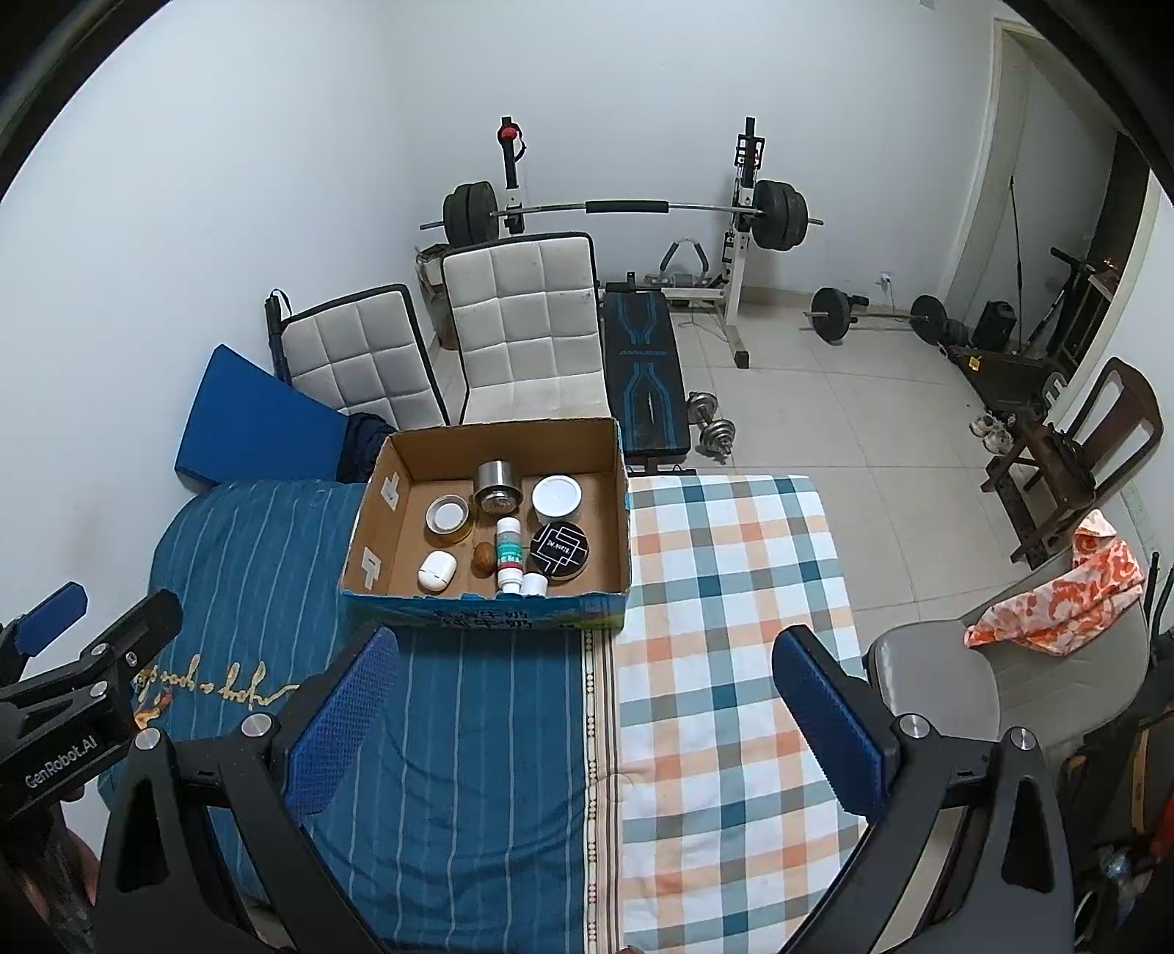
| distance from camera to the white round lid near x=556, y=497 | 596 mm |
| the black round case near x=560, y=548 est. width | 74 mm |
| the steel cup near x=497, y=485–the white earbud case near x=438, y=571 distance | 137 mm |
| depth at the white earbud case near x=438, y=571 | 559 mm |
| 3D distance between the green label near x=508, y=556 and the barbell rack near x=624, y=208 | 1530 mm |
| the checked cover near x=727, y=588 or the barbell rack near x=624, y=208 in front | the checked cover |
